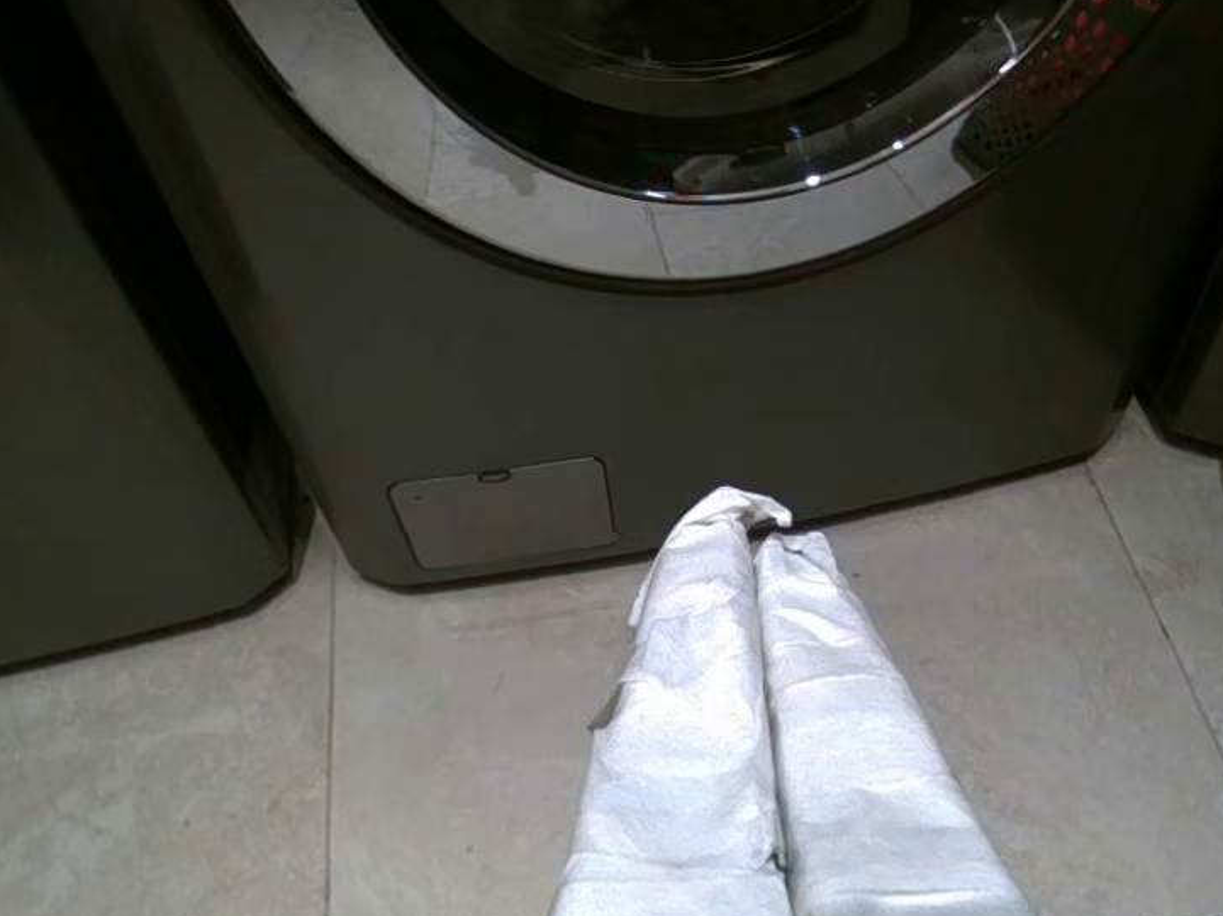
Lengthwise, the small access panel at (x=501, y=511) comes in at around 160 mm.
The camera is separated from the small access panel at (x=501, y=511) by 850 mm.
